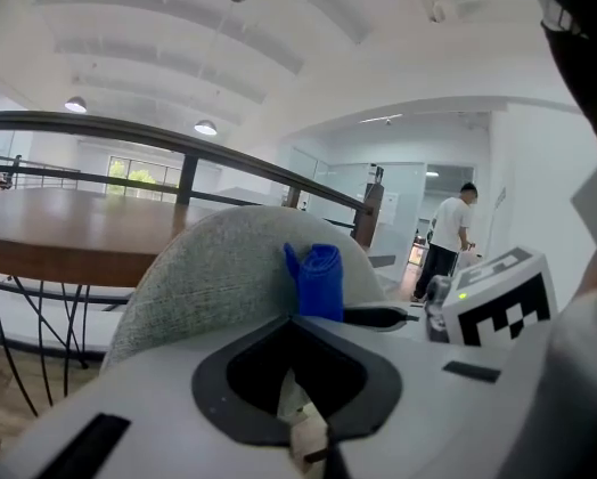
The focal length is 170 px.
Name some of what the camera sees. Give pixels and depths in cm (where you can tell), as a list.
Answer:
- person (447, 242)
- cloth (318, 281): 13.3 cm

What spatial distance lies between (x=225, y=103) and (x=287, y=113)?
2.299 m

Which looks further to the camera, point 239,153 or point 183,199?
point 239,153

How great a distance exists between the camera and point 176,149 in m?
0.553

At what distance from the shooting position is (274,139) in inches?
121.78

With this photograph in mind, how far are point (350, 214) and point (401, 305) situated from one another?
3.783 metres

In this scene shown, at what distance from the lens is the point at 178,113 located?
12.237 feet

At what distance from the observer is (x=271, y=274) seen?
12.7 cm

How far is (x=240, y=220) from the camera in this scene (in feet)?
0.382

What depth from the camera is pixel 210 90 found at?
3.090 meters

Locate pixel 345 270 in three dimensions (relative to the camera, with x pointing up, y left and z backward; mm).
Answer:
(-39, -59, -209)

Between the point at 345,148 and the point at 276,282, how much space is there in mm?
4695

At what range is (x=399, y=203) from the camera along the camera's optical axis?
3.180m

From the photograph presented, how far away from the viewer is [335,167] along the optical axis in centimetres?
435.2

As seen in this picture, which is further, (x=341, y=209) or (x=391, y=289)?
(x=341, y=209)

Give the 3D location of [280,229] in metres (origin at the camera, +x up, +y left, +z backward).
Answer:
(0.008, 0.015, -0.143)

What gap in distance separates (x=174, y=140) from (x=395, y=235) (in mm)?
3614

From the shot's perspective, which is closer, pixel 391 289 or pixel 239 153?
pixel 239 153
